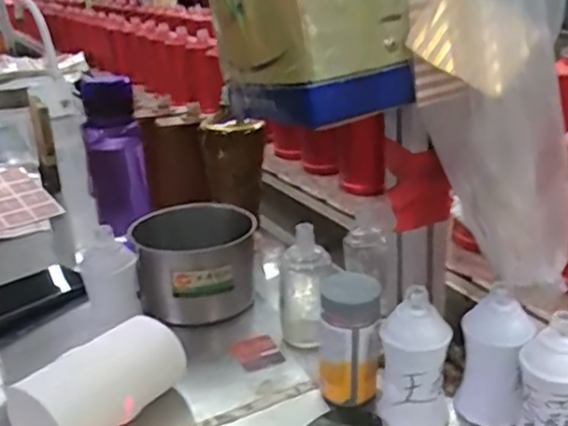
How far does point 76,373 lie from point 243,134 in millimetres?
430

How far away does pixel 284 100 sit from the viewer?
0.445 meters

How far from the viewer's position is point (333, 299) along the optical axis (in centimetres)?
53.4

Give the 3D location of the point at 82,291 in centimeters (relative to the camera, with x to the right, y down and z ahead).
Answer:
(-23.8, 9.3, 77.6)

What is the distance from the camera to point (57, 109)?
5.246 feet

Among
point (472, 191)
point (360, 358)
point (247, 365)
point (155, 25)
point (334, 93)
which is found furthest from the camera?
point (155, 25)

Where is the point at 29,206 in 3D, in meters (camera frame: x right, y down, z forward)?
(-0.394, -0.009, 1.020)

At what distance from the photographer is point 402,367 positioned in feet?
1.695

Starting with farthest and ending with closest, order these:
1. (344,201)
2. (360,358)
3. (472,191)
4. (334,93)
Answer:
(344,201) → (360,358) → (472,191) → (334,93)

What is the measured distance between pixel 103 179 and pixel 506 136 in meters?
0.601

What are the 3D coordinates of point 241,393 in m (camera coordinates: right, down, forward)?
(-0.038, 0.163, 0.582)

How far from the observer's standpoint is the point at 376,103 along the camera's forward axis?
424mm

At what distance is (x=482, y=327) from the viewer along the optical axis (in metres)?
0.519

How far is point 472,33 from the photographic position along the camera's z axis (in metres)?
0.431

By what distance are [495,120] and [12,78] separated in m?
1.899

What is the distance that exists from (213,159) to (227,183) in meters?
0.040

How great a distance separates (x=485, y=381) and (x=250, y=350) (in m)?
0.241

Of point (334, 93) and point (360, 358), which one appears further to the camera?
point (360, 358)

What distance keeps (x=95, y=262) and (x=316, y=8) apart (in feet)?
1.177

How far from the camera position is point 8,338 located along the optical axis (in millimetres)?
724

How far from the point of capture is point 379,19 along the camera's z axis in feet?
1.386

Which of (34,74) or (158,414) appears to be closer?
(158,414)

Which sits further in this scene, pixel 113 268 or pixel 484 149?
pixel 113 268
